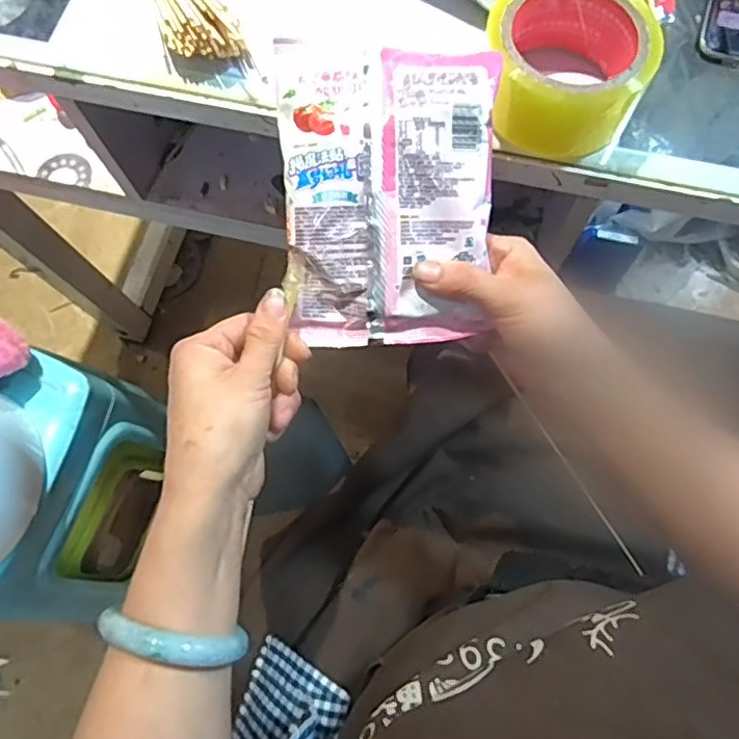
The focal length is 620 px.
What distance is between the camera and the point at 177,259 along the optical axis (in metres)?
1.183

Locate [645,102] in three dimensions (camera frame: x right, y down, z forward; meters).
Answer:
(0.204, -0.198, 0.437)

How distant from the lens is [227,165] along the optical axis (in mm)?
579

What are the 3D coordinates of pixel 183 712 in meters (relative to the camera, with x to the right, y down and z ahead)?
(-0.082, 0.150, 0.293)

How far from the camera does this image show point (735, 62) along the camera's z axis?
393 mm

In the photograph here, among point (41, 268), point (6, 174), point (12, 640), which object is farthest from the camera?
point (12, 640)

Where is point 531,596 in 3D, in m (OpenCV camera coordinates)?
(0.095, 0.130, 0.374)

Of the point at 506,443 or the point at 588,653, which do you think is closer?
the point at 588,653

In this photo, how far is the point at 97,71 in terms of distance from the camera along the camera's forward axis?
1.368ft

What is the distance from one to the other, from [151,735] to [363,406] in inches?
33.24

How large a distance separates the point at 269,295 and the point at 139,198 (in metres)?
0.297

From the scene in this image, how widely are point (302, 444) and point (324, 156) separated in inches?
11.20

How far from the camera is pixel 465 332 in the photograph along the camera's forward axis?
0.362 m

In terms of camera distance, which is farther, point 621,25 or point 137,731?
point 621,25

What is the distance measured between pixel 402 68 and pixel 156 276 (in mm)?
930

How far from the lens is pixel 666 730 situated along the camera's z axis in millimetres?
233

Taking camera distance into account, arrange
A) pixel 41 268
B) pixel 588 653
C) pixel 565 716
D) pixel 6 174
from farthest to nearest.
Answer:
pixel 41 268 > pixel 6 174 > pixel 588 653 > pixel 565 716

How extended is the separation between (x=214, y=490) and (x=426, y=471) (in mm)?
266

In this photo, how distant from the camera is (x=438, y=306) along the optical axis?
35.2 centimetres

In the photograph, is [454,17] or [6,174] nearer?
[454,17]

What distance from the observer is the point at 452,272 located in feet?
1.100

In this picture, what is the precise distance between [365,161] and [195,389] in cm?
15.0

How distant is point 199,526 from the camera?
0.300 metres
